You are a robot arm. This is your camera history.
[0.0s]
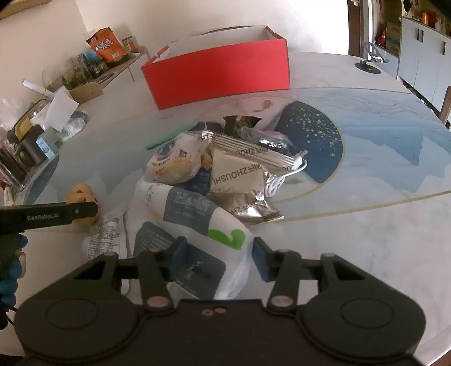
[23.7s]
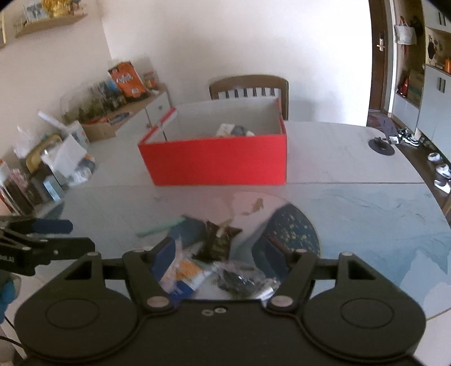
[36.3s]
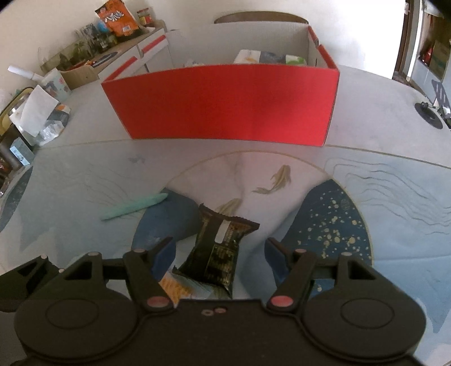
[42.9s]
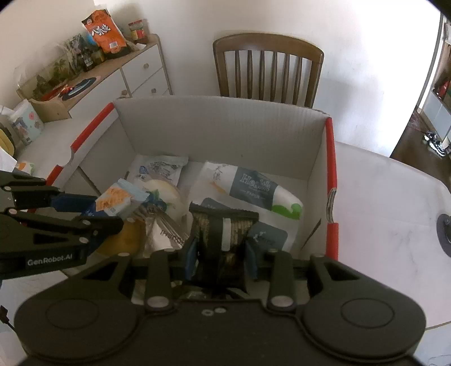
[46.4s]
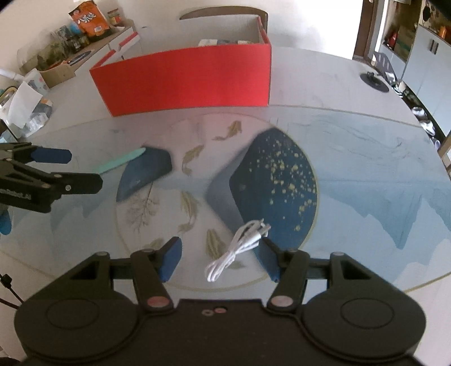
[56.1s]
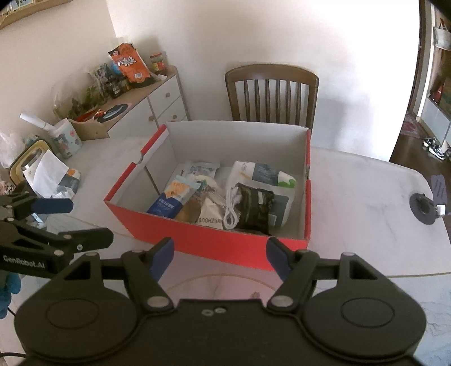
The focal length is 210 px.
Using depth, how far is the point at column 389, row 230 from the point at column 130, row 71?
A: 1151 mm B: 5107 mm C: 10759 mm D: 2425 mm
A
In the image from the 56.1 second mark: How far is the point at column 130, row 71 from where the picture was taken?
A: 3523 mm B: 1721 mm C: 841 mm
C
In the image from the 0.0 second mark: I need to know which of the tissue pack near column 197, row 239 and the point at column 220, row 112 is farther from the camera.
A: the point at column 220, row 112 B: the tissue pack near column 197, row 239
A
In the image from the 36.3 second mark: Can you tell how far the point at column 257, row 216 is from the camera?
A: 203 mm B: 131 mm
A
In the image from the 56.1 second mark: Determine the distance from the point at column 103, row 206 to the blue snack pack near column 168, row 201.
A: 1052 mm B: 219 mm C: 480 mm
B
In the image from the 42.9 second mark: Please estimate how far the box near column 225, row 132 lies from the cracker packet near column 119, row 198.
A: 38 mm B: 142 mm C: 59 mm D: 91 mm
B
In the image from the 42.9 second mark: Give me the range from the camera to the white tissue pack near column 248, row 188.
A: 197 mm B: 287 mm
A
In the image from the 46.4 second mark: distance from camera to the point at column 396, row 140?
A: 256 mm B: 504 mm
A
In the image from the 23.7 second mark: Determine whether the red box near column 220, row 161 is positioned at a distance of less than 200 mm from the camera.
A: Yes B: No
B
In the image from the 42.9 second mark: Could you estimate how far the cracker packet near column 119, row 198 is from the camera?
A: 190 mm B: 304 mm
A
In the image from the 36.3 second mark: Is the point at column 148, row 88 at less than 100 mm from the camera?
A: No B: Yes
A
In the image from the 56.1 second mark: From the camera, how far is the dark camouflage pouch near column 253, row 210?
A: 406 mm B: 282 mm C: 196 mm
B
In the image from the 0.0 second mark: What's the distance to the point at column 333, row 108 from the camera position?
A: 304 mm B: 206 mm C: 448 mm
A
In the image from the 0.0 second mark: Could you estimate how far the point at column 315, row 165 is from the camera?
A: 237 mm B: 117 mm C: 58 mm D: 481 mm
A
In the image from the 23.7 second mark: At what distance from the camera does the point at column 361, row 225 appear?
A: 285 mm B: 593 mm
A
